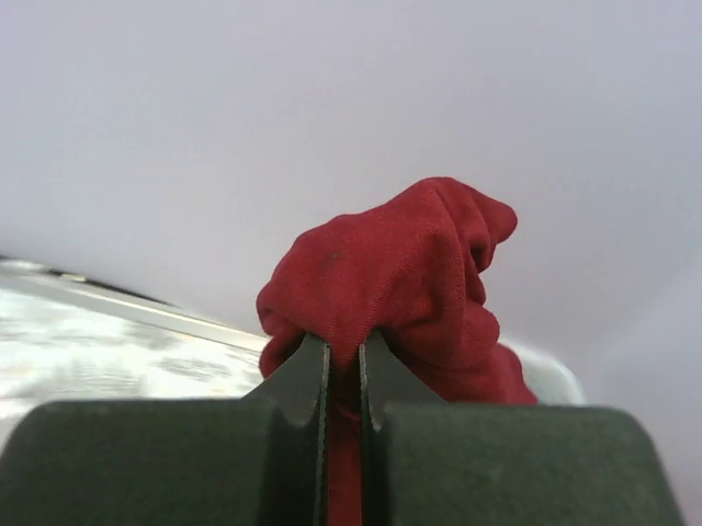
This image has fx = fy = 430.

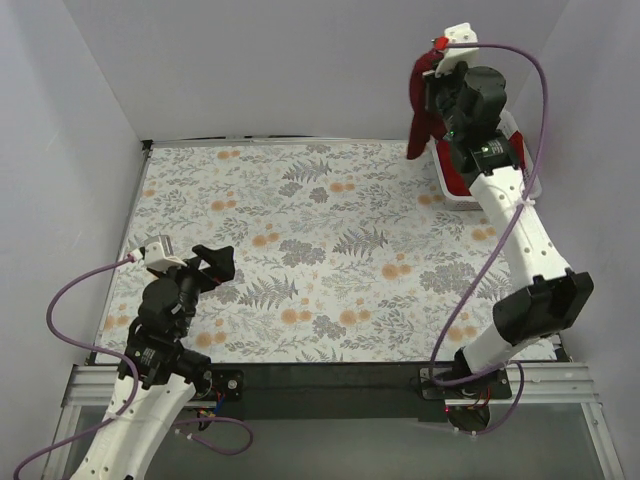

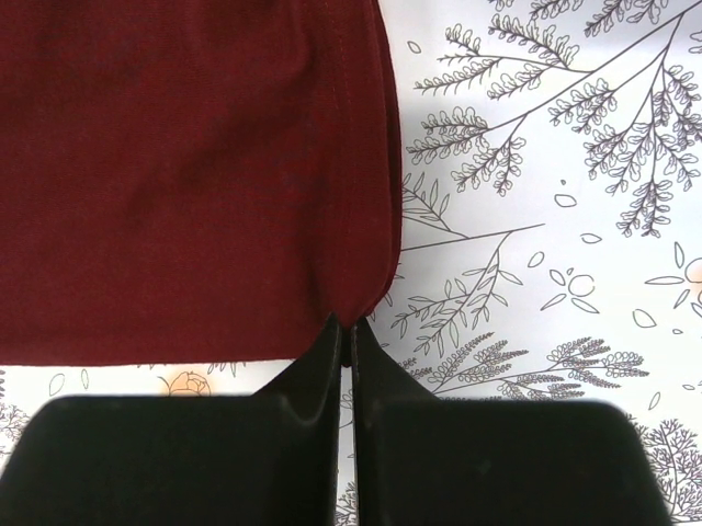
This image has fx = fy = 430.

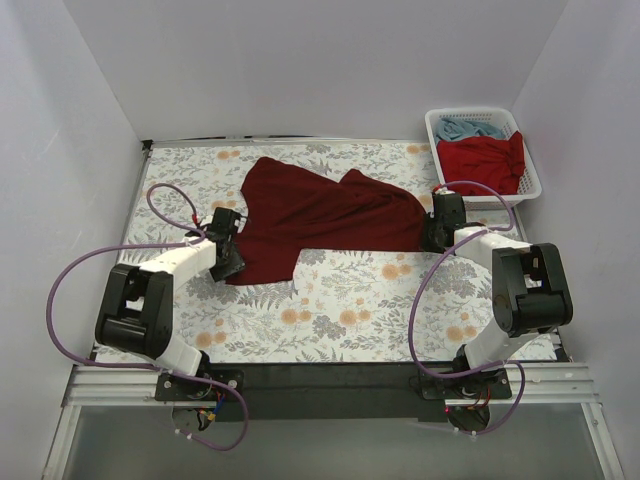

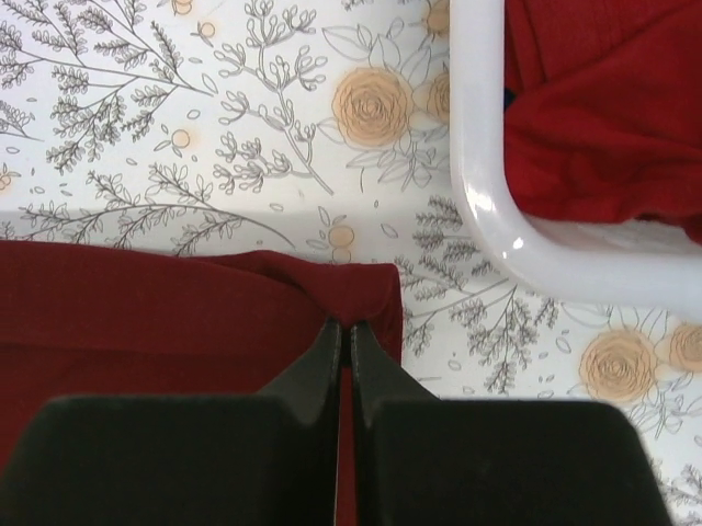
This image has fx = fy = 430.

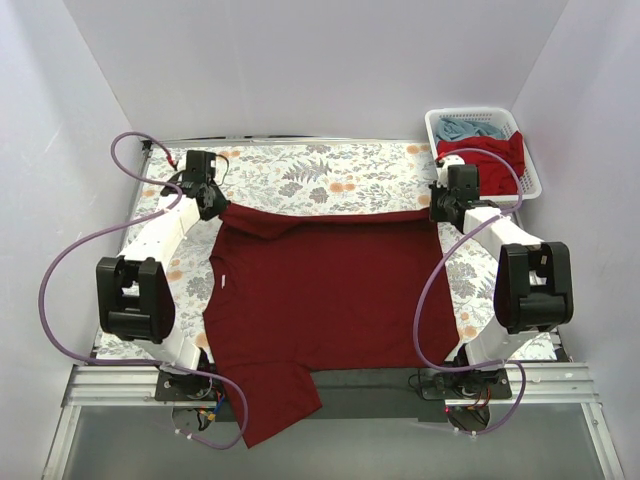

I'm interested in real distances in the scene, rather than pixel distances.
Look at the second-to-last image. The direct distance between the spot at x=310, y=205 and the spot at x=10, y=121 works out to 6.2 inches.
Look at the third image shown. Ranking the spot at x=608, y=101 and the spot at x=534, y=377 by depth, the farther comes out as the spot at x=534, y=377.
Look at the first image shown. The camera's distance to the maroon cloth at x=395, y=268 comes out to 4.9 inches.
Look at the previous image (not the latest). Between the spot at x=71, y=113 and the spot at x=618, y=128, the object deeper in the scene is the spot at x=71, y=113.
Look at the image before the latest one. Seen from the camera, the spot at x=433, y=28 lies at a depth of 8.2 inches.
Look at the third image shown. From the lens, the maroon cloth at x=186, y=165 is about 5.4 inches away.
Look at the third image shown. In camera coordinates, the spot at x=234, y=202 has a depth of 5.5 inches.
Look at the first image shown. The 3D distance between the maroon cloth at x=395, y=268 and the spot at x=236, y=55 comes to 13.5 inches.
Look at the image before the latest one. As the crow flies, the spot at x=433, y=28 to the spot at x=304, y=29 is 2.5 inches.
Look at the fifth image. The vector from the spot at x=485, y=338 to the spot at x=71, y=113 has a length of 9.4 inches.
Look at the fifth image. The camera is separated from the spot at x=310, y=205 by 8.5 inches.
